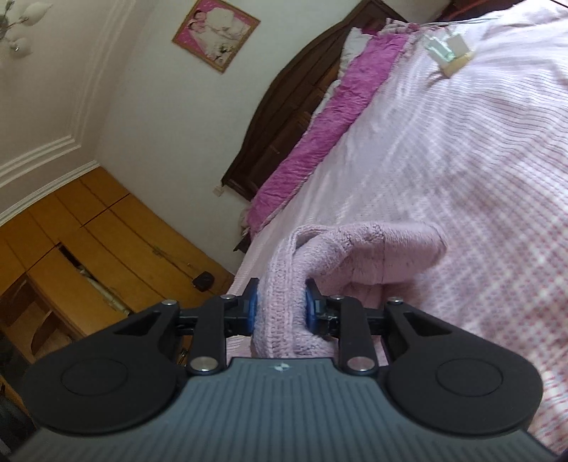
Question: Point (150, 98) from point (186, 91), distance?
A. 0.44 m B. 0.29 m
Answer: A. 0.44 m

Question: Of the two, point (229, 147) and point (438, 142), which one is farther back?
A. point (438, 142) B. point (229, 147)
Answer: B. point (229, 147)

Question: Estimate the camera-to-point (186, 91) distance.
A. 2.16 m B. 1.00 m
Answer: A. 2.16 m

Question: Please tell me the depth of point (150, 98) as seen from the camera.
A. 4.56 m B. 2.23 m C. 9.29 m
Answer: B. 2.23 m

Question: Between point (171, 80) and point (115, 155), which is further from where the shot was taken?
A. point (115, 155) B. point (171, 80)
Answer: A. point (115, 155)

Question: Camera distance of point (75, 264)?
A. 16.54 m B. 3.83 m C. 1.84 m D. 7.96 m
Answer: C. 1.84 m

